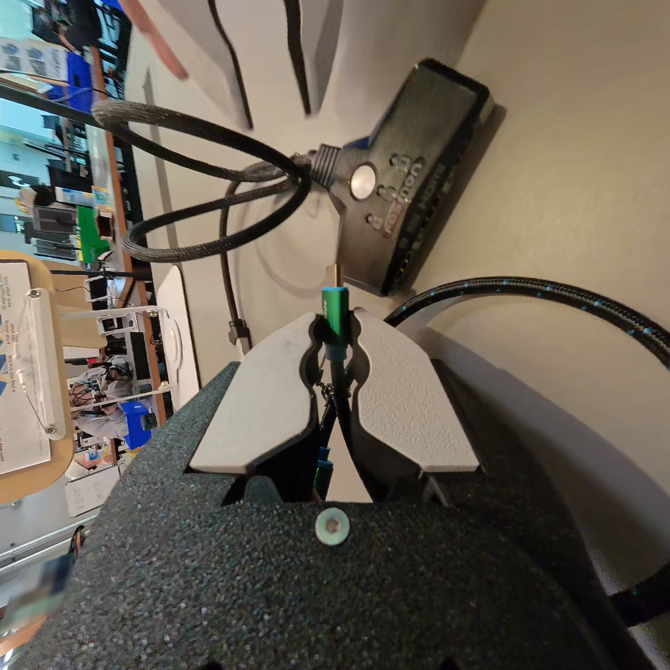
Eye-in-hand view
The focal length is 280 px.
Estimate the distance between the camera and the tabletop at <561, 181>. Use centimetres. 10.0
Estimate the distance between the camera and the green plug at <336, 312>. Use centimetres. 11.9
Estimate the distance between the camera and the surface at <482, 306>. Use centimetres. 12.3
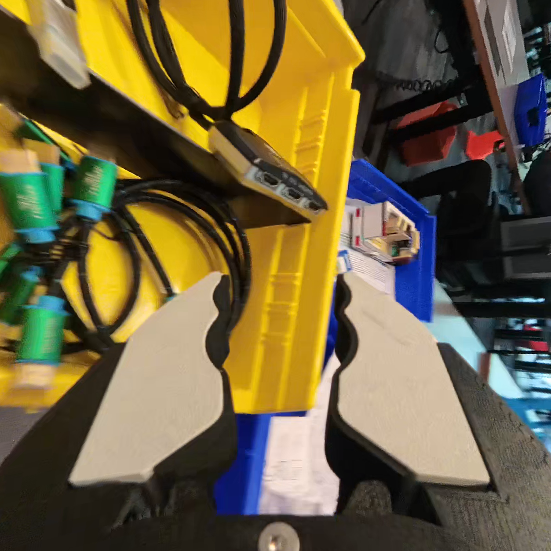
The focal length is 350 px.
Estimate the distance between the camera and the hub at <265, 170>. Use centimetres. 20.3
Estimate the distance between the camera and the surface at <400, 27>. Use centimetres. 268.1
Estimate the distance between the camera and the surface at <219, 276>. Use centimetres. 12.3
